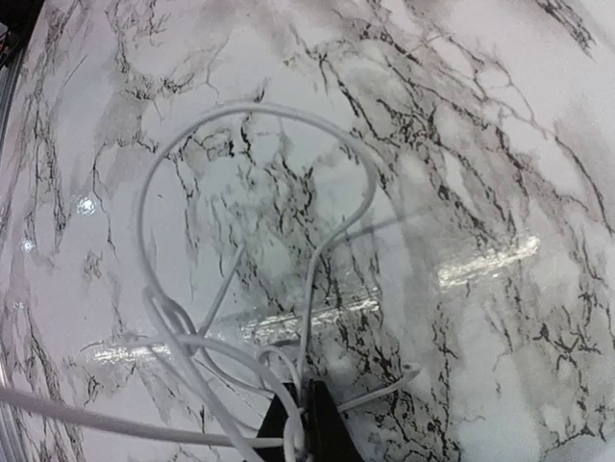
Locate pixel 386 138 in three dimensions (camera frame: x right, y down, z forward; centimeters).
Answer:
(2.8, -2.9, 10.3)

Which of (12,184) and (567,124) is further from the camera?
(12,184)

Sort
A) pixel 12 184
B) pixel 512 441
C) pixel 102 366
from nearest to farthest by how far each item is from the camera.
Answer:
1. pixel 512 441
2. pixel 102 366
3. pixel 12 184

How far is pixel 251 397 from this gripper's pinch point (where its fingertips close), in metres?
0.02

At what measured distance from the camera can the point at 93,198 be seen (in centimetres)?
14.5

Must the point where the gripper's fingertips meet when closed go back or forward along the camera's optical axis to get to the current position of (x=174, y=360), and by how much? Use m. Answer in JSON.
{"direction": "forward", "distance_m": 0.021}

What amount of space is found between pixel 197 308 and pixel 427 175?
9.1 cm

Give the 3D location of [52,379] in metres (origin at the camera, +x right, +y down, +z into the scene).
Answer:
(-0.142, 0.087, 0.140)

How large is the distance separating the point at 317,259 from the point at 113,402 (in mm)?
117

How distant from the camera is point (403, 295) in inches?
3.70

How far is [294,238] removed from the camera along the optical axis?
10.7cm

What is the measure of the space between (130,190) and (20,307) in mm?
129

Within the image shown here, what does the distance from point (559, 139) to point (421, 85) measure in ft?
0.17

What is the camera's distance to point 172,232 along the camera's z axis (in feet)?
0.41

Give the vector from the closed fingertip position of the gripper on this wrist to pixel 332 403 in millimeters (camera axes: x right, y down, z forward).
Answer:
(8, -7, -16)

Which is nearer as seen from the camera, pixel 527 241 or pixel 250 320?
pixel 527 241

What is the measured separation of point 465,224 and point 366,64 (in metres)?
0.07

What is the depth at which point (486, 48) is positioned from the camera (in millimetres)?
96

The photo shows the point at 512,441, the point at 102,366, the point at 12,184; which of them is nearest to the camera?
the point at 512,441

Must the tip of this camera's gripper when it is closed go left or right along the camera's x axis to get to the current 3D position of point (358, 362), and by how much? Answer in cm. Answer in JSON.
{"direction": "right", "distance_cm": 1.7}

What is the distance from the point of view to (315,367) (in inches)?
3.87

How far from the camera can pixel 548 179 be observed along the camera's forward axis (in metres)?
0.08

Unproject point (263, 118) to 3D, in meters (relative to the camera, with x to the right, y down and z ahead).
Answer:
(-0.013, -0.041, 0.119)

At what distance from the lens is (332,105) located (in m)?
0.11

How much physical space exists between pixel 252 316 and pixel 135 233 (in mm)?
65

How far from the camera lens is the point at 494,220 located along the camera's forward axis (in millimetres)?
88

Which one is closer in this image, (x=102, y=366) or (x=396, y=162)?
(x=396, y=162)
